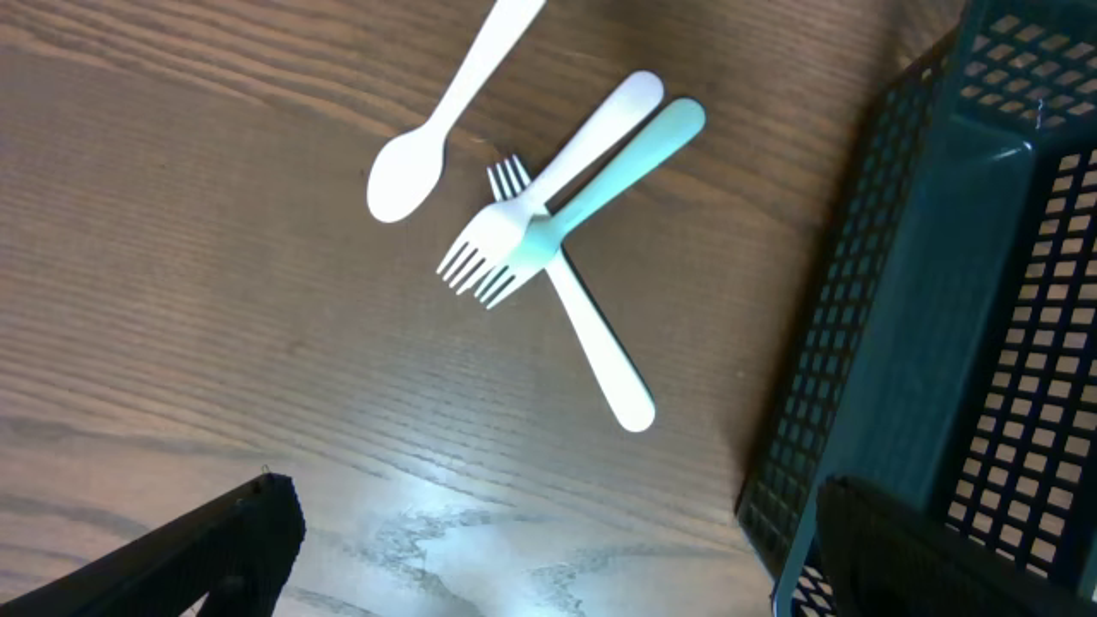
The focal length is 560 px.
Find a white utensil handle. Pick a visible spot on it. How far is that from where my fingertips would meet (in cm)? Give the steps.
Where the fingertips would meet: pixel (546, 506), depth ≈ 9.5 cm
White utensil handle: pixel (619, 377), depth ≈ 30.5 cm
Ahead = object depth - fingertip depth = 30.5 - 9.5 = 21.0 cm
Right of the fingertips ≈ 3.8 cm
Down from the fingertips ≈ 0.4 cm
Distance = √(ahead² + right² + down²) = √(21.0² + 3.8² + 0.4²) = 21.3 cm
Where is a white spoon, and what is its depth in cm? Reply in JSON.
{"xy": [405, 172], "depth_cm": 29.5}
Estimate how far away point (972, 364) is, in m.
0.309
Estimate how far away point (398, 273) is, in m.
0.298
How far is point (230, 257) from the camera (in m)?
0.294
